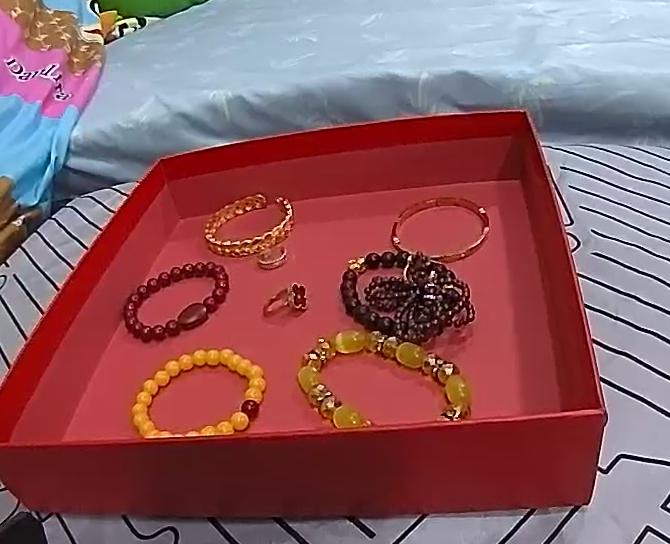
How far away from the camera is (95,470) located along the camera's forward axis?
212mm

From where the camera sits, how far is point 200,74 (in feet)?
2.00

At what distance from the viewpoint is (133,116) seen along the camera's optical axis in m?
0.56

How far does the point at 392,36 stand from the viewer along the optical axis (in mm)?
593

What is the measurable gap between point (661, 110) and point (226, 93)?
0.36 m

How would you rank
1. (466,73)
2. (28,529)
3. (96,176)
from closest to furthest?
1. (28,529)
2. (466,73)
3. (96,176)

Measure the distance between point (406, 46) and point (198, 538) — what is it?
473 millimetres

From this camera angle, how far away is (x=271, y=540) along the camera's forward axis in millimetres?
211

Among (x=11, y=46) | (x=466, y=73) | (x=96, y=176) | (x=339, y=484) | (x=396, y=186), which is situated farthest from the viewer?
(x=11, y=46)

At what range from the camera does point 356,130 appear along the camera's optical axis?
0.38 metres

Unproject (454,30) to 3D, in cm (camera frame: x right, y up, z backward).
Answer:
(10.9, 24.5, -58.0)

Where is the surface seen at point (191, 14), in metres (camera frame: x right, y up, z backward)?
(-0.249, 0.440, -0.968)

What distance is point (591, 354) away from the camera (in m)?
0.18

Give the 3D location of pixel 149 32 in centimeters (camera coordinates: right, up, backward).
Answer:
(-30.8, 39.8, -93.3)

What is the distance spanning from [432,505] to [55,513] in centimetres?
17.0

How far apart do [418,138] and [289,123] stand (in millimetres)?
185

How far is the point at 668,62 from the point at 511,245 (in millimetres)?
284

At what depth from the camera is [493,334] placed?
27.0cm

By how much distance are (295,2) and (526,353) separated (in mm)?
741

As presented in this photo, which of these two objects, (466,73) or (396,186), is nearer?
(396,186)

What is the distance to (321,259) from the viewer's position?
0.35 m

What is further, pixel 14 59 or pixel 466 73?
pixel 14 59

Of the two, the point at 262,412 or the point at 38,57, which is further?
the point at 38,57
